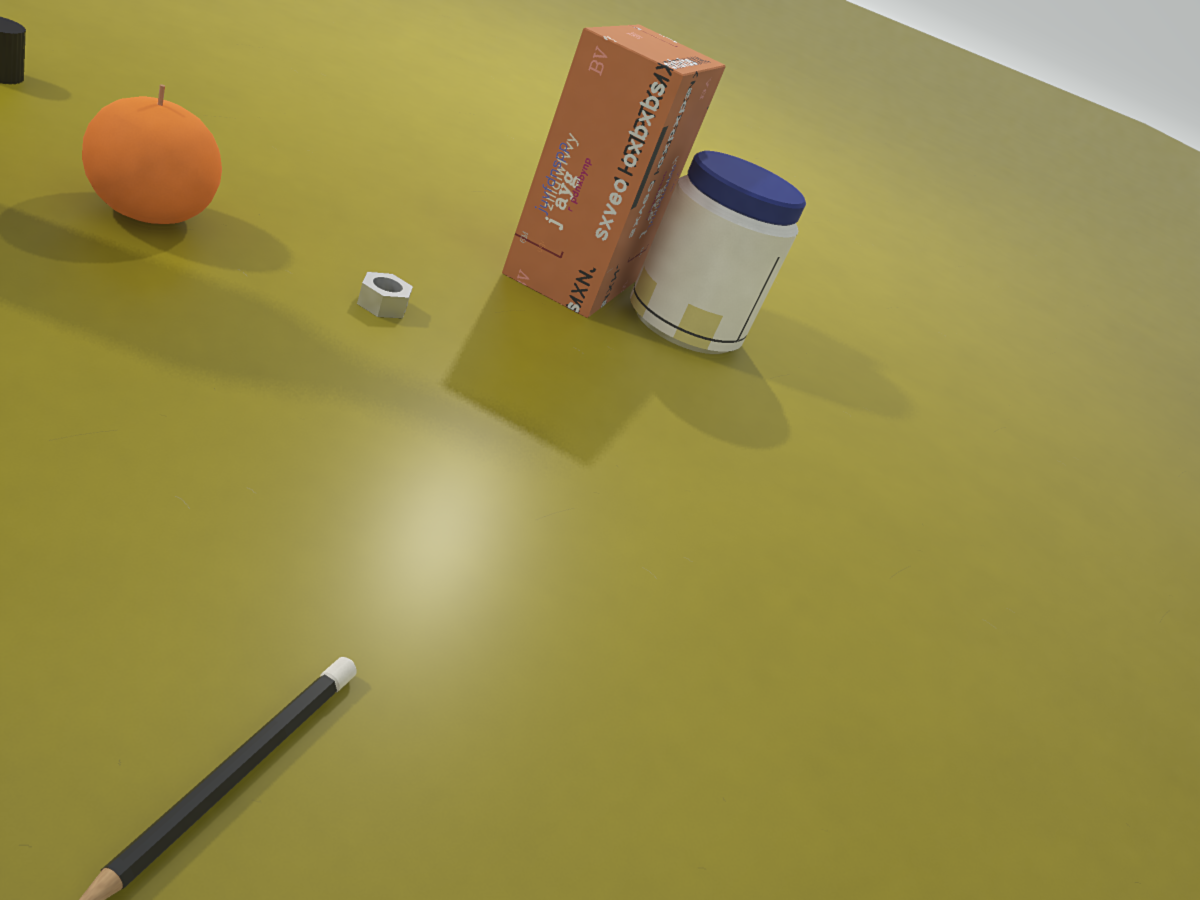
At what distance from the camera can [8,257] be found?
0.445 m

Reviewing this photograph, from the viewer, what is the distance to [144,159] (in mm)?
477

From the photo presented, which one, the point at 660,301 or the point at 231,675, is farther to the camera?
the point at 660,301

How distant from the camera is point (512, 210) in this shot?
729 millimetres

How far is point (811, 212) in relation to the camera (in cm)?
105.2

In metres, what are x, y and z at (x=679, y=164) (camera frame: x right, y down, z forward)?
(0.053, -0.191, 0.639)

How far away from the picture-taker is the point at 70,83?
62.8cm

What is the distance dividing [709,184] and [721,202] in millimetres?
14

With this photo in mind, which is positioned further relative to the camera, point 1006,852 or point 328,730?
point 1006,852

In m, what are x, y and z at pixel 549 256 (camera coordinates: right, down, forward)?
(-0.032, -0.123, 0.610)

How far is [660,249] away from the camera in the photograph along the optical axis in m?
0.620

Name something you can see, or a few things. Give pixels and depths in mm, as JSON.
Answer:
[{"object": "nut", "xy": [384, 295], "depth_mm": 516}]

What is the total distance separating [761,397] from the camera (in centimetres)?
61.5

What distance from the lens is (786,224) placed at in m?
0.597

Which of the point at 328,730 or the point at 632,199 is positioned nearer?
the point at 328,730

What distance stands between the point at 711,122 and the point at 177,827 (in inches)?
45.52

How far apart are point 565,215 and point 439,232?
0.101m
